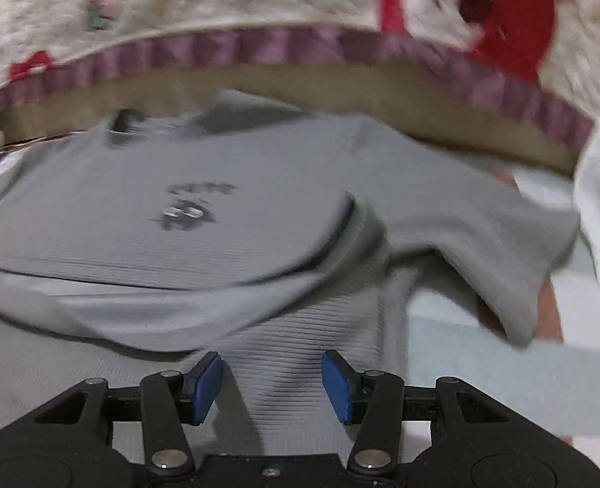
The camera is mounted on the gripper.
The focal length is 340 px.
Prompt: Quick one: depth of point (102, 412)?
(A) 66 millimetres
(B) 103 millimetres
Response: (A) 66 millimetres

Prompt: Length of the straight line joining point (292, 38) and point (513, 318)?
(A) 321 millimetres
(B) 670 millimetres
Response: (A) 321 millimetres

Prompt: Along the viewing direction, how far away is point (109, 42)?
(A) 755 millimetres
(B) 75 millimetres
(C) 162 millimetres
(D) 350 millimetres
Response: (D) 350 millimetres

Prompt: Which object has the greater depth, point (553, 265) or point (292, 38)?
(A) point (292, 38)
(B) point (553, 265)
Response: (A) point (292, 38)

